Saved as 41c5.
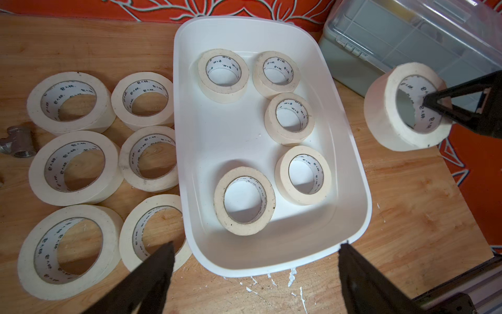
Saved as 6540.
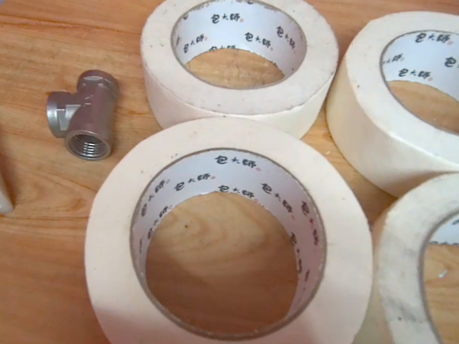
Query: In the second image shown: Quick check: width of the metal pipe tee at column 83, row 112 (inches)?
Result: 1.5 inches
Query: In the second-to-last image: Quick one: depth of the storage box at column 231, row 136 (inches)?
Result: 15.5 inches
